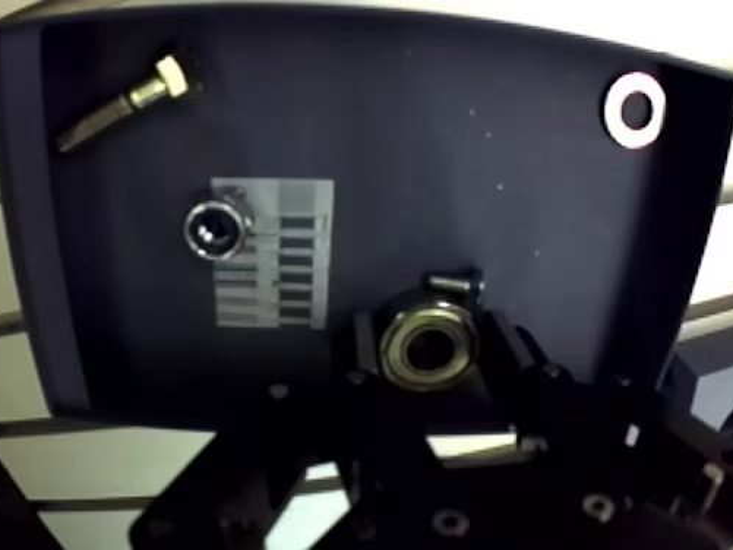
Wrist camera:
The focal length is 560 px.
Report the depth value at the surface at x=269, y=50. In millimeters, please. 145 mm
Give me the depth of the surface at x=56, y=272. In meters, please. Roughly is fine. 0.14 m
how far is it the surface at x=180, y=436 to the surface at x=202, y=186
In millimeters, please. 106 mm
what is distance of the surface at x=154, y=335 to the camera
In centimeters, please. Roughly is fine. 18 cm
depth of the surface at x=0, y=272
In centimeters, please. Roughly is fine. 17 cm
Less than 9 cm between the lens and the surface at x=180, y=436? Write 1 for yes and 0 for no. 0
